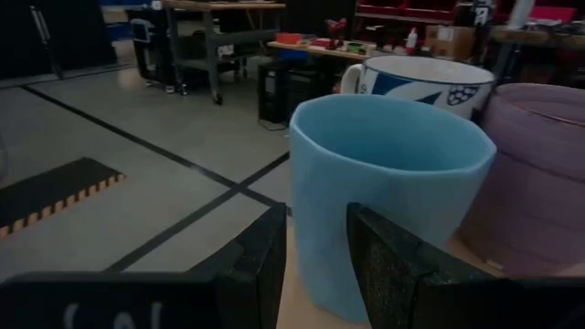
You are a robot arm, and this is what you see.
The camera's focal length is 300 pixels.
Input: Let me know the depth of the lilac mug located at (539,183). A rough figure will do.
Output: Roughly 15 centimeters.
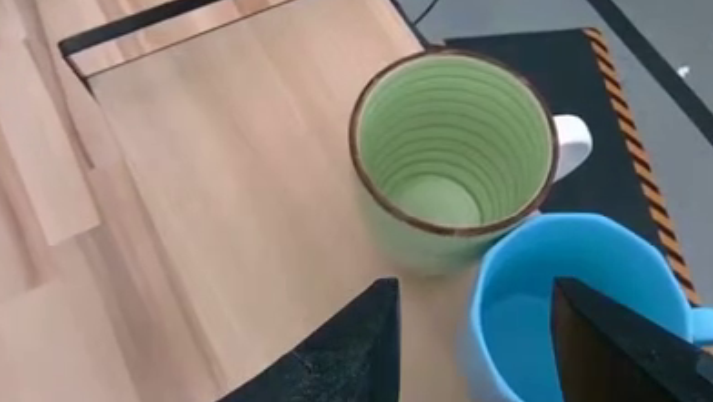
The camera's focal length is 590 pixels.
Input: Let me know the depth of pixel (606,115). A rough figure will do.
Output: Roughly 150 centimeters.
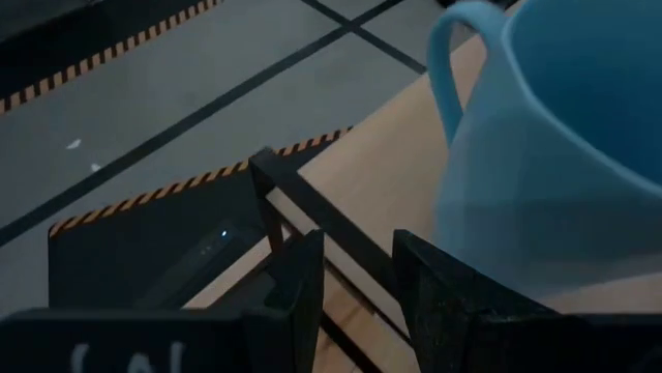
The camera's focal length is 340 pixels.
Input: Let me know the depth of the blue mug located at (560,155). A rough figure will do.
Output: Roughly 8 centimeters.
